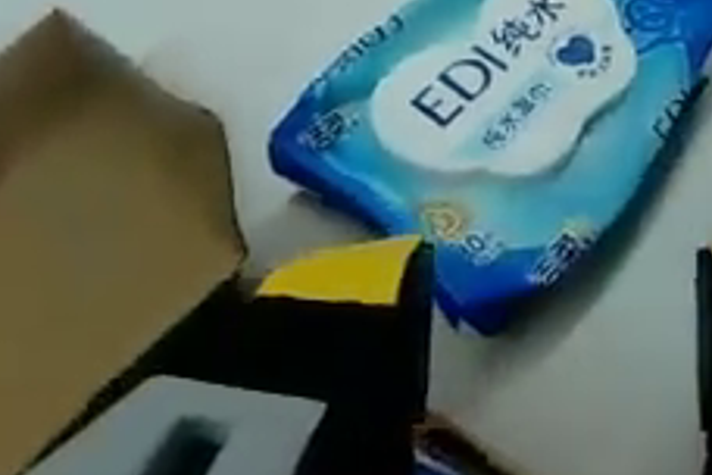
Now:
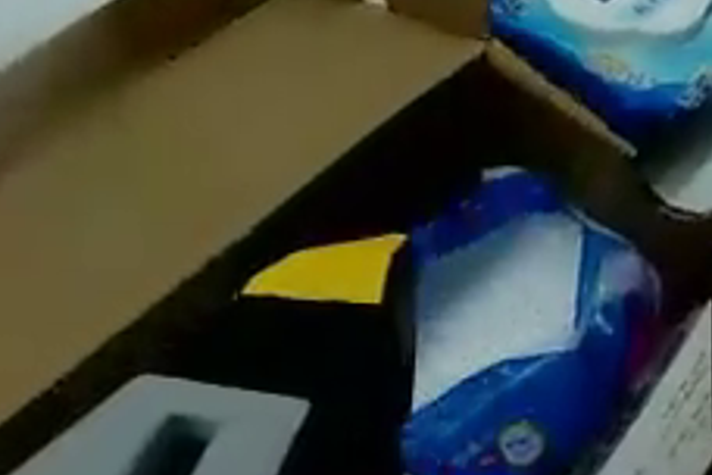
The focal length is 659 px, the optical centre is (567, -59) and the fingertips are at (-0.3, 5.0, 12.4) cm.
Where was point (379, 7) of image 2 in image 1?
[153, 170]
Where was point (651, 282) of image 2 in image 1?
out of view
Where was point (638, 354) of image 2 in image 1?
out of view
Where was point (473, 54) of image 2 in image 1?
[225, 276]
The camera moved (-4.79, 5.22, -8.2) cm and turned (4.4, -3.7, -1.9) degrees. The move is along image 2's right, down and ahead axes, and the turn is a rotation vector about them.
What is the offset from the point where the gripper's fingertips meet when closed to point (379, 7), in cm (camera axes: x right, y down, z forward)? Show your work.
In image 1: (153, 170)
Lens distortion: too large to triangulate
Depth by eye ≈ 26.2 cm
Right of the camera ≈ -7.7 cm
Down from the camera ≈ 2.7 cm
Offset = (right, down, depth) - fingertips = (-7.7, 2.7, 26.2) - (-0.3, 5.0, 12.4) = (-7.4, -2.3, 13.8) cm
Would the fingertips close on that exact spot? no
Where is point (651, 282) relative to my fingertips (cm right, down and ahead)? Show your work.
In image 1: out of view, so can't triangulate
Depth by eye ≈ 19.9 cm
Right of the camera ≈ 2.8 cm
Down from the camera ≈ 11.5 cm
Offset = (right, down, depth) - fingertips = (2.8, 11.5, 19.9) - (-0.3, 5.0, 12.4) = (3.1, 6.5, 7.5) cm
Would the fingertips close on that exact spot? no
